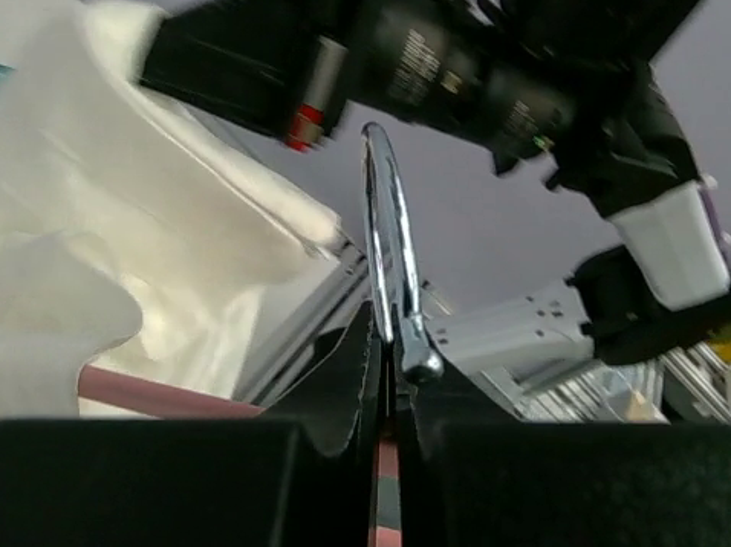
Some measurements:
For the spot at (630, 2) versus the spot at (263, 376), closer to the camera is the spot at (630, 2).
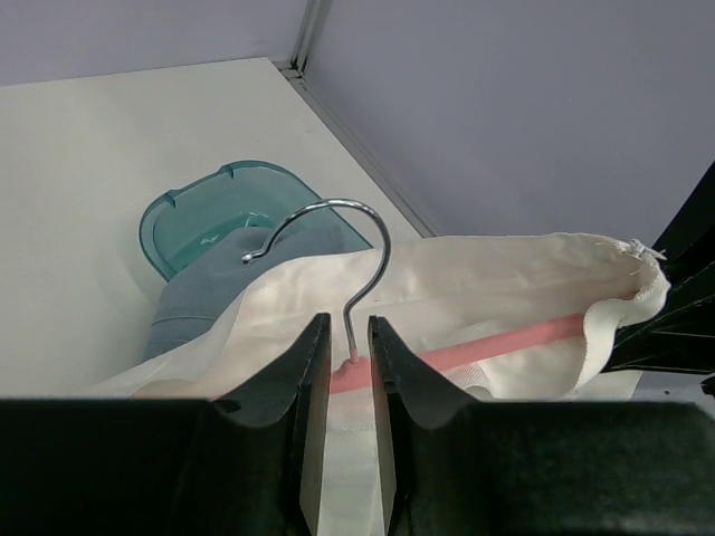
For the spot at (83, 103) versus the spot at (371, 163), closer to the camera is the spot at (83, 103).
